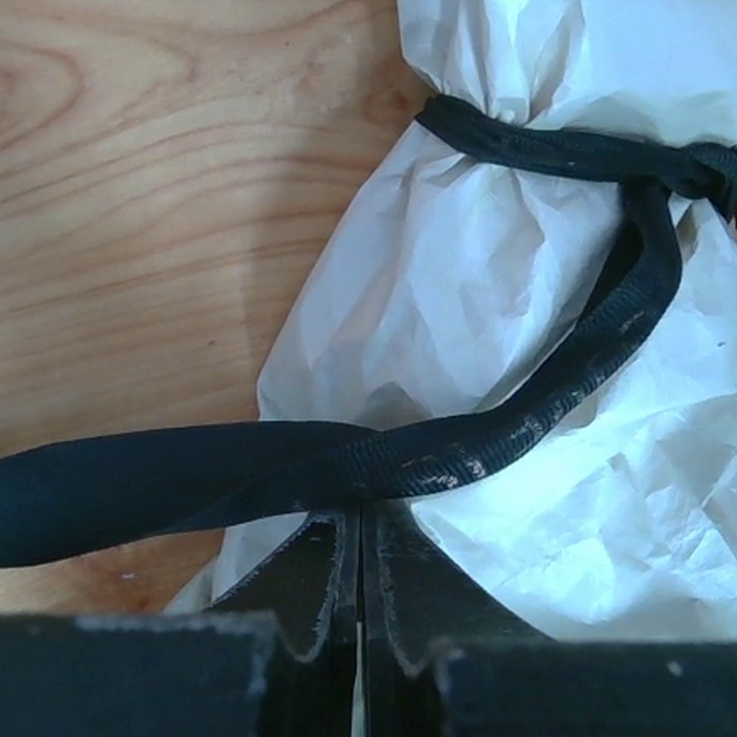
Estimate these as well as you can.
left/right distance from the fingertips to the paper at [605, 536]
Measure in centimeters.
Close to 5.5 centimeters to the right.
